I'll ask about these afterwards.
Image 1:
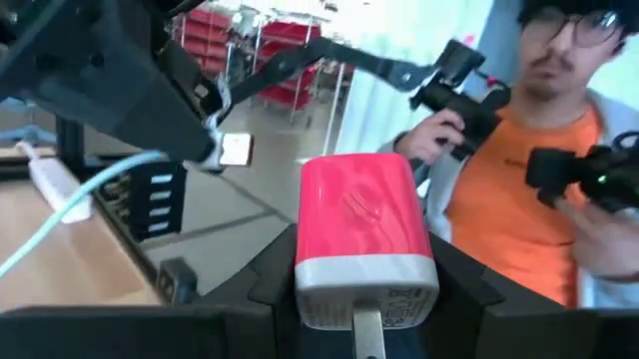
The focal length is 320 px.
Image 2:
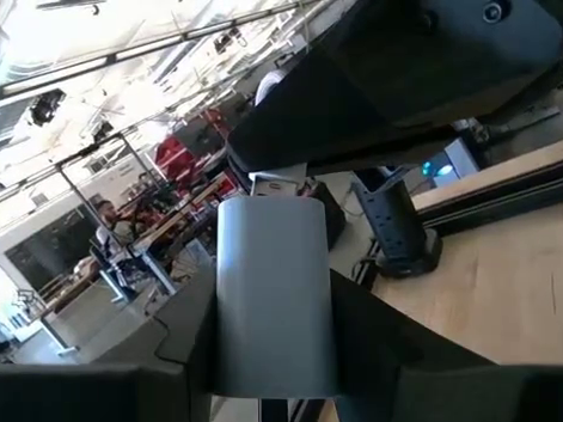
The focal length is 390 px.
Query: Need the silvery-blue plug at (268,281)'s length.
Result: End to end, the silvery-blue plug at (268,281) spans about 4.3 cm.
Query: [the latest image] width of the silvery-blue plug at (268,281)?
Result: The real width of the silvery-blue plug at (268,281) is roughly 2.5 cm.
